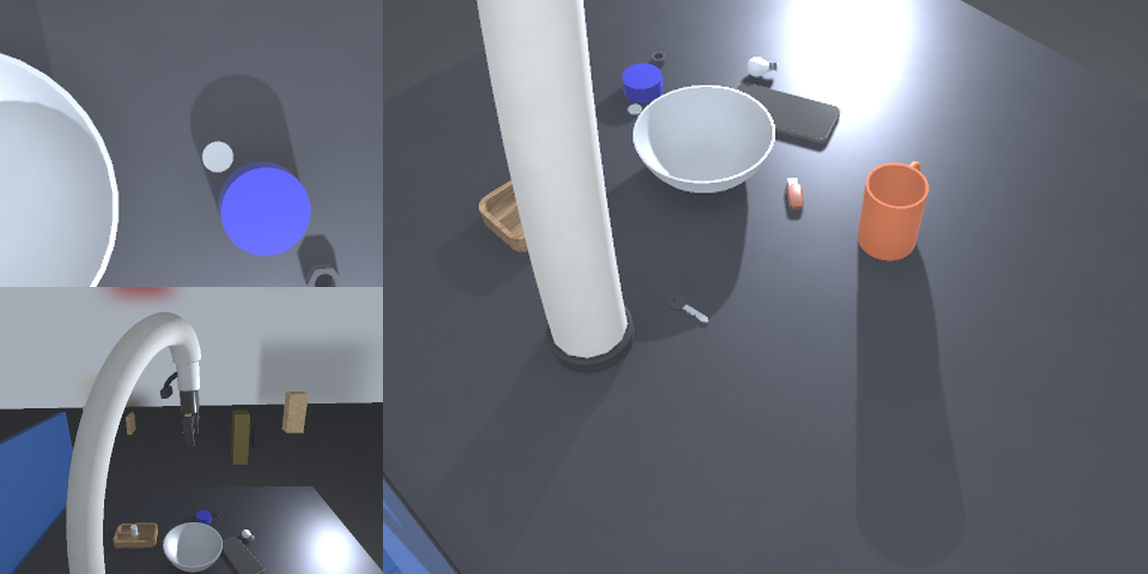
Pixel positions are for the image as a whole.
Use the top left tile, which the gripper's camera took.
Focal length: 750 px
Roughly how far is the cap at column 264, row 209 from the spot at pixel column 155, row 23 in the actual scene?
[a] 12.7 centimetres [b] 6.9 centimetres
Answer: a
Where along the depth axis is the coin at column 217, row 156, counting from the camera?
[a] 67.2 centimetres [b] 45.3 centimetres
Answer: b
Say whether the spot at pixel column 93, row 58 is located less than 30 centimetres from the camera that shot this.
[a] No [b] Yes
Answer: a
